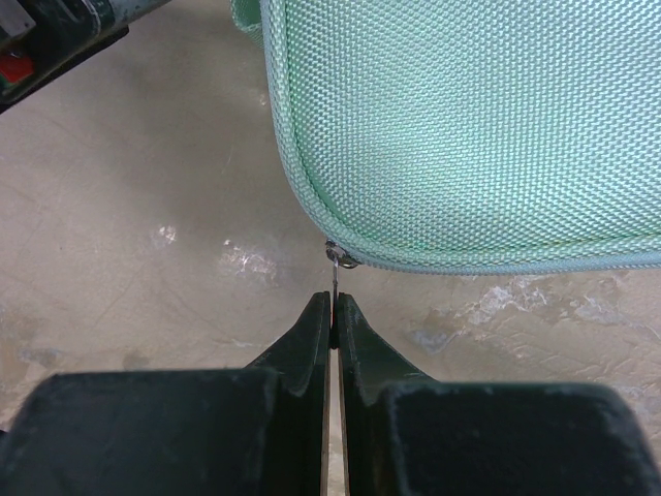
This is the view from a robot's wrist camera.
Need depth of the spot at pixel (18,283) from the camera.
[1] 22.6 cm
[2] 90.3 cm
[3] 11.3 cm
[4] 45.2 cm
1
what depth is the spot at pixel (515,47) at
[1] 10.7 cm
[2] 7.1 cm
1
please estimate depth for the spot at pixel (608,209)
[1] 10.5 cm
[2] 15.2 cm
1
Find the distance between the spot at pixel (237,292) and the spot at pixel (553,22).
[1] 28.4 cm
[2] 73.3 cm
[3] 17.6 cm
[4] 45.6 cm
3
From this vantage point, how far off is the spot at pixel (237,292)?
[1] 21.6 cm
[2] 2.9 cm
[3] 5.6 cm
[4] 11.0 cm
1
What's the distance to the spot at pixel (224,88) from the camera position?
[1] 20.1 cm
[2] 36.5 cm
1
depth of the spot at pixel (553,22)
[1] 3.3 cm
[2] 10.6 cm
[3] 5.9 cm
2
